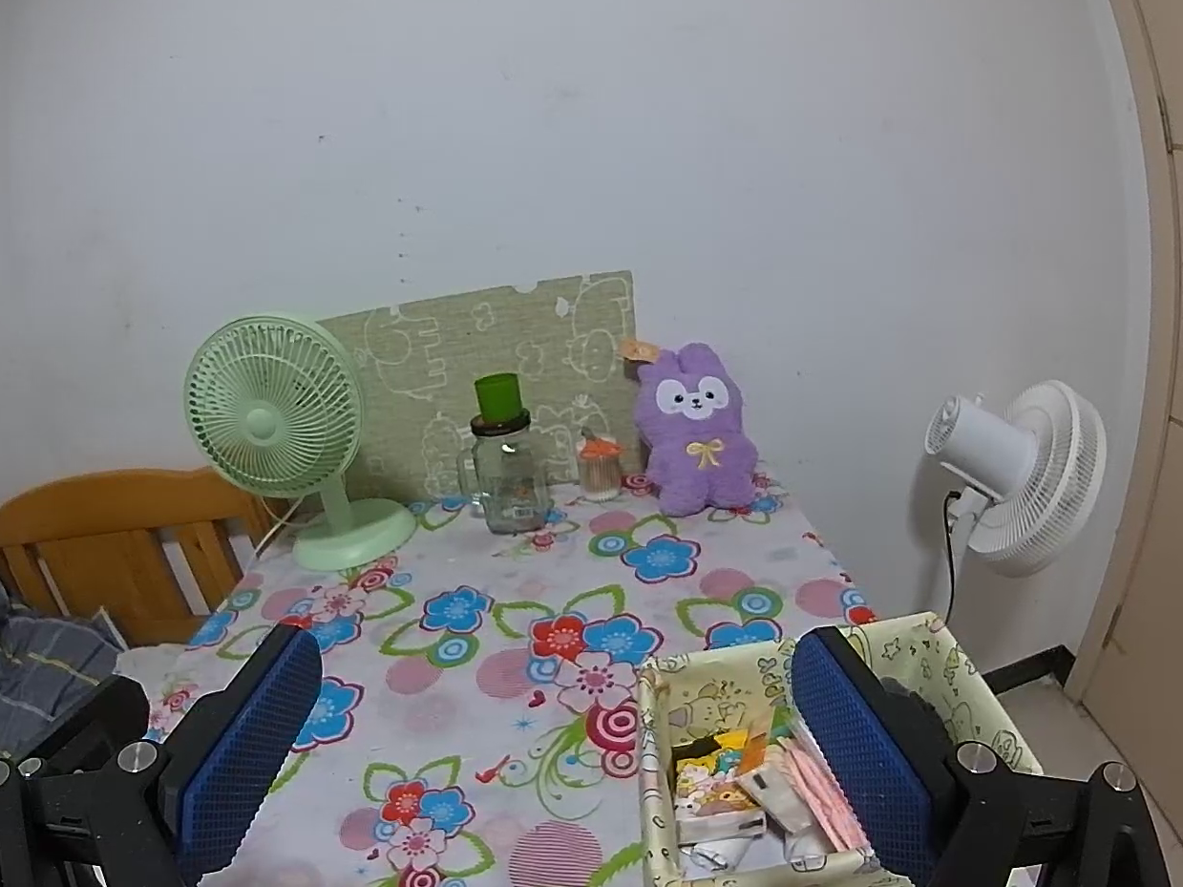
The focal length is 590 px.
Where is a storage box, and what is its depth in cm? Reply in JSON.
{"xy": [689, 693], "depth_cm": 32.6}
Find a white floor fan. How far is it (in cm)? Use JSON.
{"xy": [1028, 464], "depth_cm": 60.0}
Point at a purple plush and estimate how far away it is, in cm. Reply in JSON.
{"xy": [689, 400], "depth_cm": 69.6}
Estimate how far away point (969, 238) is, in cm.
68.5
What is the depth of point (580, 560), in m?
0.63
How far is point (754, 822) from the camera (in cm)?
26.2
